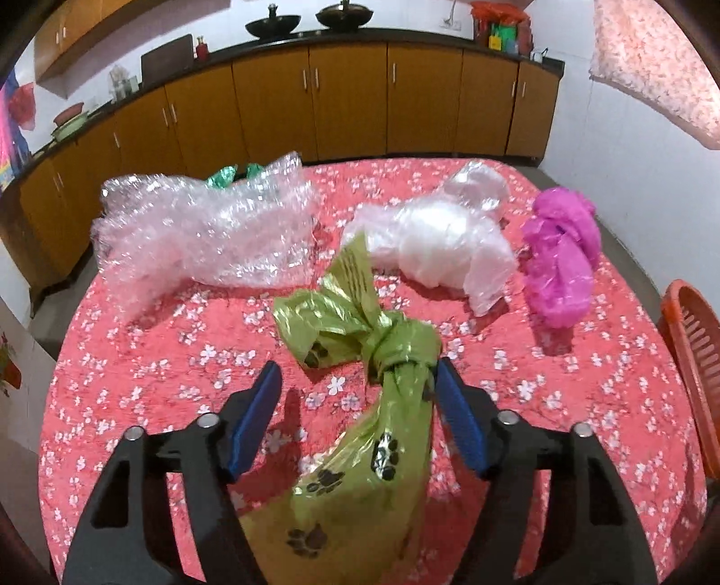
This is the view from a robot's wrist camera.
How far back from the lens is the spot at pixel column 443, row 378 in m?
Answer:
0.101
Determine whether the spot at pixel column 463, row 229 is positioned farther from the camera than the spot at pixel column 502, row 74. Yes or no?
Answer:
no
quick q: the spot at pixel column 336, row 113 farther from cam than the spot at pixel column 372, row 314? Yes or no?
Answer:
yes
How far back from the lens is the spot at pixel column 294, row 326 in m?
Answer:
0.126
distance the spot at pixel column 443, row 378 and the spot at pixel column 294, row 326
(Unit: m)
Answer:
0.070
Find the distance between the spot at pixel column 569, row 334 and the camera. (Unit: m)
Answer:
0.143
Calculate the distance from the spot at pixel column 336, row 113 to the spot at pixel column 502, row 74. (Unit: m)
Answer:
0.989
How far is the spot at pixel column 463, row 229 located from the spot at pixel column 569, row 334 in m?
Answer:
0.102
